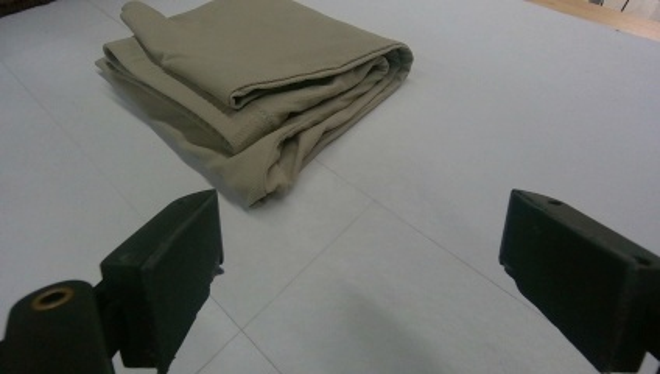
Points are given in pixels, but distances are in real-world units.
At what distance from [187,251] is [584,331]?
0.276 feet

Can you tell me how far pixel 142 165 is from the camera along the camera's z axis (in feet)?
0.662

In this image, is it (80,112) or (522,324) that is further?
(80,112)

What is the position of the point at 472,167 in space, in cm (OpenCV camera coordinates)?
(8.6, -1.1, 20.4)

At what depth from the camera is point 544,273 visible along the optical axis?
73mm

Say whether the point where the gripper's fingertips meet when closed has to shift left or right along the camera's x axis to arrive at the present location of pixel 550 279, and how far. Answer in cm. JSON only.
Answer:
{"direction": "right", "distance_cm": 3.9}

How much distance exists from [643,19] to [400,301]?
437 mm

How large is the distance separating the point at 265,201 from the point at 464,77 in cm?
18.2

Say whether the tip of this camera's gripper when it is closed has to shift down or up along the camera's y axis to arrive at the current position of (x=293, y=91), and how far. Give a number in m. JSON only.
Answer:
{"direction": "up", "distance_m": 0.061}

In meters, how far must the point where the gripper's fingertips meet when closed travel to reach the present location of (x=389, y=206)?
0.078

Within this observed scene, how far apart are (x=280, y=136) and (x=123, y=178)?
0.318ft

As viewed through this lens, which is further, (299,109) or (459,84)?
(459,84)

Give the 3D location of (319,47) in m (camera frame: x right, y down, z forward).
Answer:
(-0.007, -0.098, 0.238)

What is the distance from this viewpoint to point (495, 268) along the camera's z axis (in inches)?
6.46

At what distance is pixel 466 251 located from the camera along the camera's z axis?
0.556 ft

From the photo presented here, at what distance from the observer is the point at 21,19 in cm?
30.3

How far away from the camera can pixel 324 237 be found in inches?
6.85

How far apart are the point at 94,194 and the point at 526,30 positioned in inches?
14.27

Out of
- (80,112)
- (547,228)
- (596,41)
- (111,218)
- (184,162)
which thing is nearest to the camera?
(547,228)

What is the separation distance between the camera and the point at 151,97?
0.687 feet

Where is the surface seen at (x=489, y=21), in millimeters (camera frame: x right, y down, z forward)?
(150, -155, 315)

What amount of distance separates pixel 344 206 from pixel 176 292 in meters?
0.122

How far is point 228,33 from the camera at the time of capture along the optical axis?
258 millimetres

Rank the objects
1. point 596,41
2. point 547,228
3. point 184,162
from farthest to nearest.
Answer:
point 596,41 → point 184,162 → point 547,228

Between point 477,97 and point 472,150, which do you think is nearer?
point 472,150

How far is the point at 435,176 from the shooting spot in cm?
19.9

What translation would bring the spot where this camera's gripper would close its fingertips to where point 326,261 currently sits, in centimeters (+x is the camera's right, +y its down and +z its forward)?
(-1.0, 3.0, 5.4)
